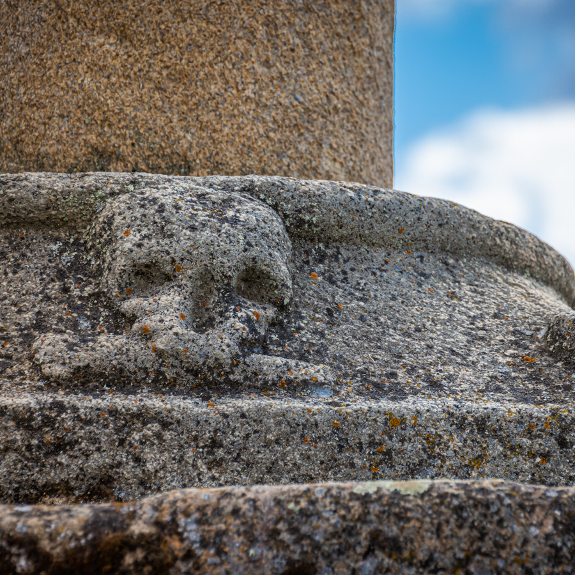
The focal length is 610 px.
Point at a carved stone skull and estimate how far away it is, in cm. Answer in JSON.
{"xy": [188, 285], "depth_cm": 41.9}
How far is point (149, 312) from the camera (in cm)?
40.7
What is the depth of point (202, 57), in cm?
56.5
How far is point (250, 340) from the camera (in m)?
0.414
